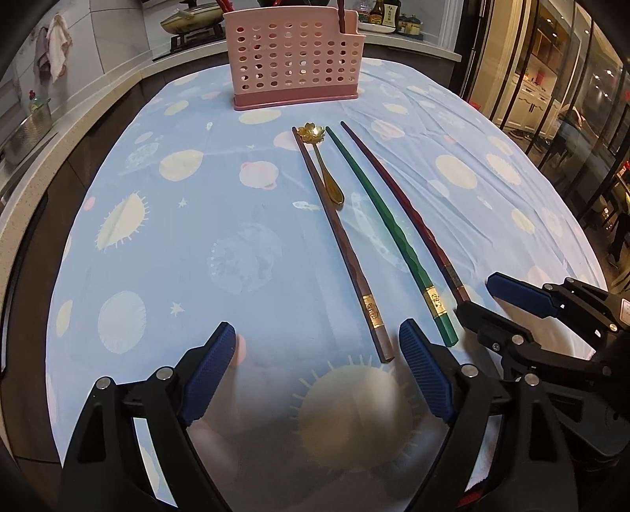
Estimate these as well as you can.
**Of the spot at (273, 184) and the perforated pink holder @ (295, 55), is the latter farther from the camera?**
yes

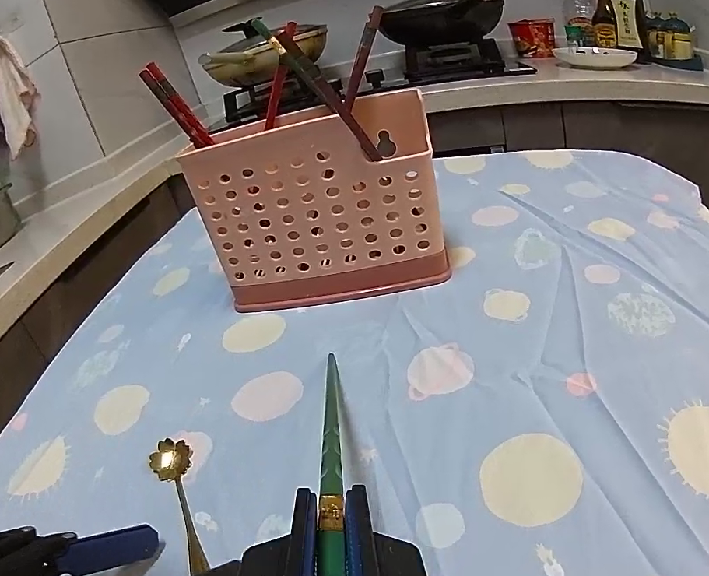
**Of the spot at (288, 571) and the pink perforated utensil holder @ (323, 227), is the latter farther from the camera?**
yes

